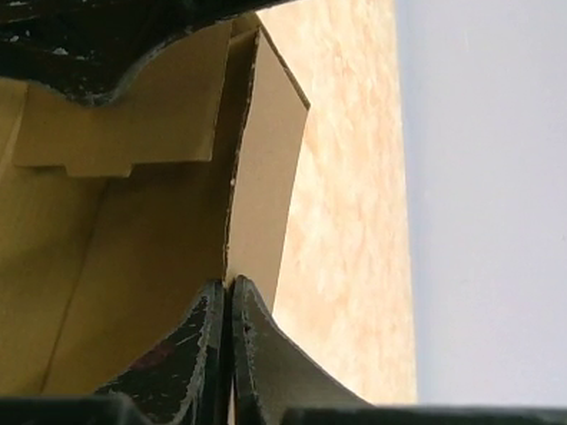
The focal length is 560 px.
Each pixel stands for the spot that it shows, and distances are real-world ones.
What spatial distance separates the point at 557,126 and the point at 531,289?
18.7 cm

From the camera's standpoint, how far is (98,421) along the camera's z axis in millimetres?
32

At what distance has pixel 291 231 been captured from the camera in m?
0.399

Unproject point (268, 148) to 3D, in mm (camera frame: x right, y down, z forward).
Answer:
(-5, -20, 172)

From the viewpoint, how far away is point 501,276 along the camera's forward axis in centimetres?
66.4

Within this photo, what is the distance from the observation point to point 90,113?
0.588 ft

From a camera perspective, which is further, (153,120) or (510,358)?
(510,358)

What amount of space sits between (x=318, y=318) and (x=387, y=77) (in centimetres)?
27.6

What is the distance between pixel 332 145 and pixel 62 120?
30.2 centimetres

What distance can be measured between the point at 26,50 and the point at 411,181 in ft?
1.900

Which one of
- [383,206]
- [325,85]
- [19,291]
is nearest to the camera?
[19,291]

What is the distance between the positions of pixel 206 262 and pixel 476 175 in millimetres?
516

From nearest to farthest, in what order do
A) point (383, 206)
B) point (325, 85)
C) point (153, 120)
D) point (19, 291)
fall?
1. point (153, 120)
2. point (19, 291)
3. point (325, 85)
4. point (383, 206)

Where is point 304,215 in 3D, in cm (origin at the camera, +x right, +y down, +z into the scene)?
(1.5, 0.2, 41.5)

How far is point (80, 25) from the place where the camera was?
123mm

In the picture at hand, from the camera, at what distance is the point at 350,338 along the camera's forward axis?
0.511 metres

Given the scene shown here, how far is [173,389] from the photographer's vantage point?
0.257ft

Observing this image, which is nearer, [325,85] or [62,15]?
[62,15]

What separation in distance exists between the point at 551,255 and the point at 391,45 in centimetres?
28.9

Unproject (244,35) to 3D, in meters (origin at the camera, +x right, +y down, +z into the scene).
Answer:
(-0.012, -0.053, 0.166)

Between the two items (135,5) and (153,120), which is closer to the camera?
(135,5)

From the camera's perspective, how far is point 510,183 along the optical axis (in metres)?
0.627

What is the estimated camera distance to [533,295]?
2.149 feet
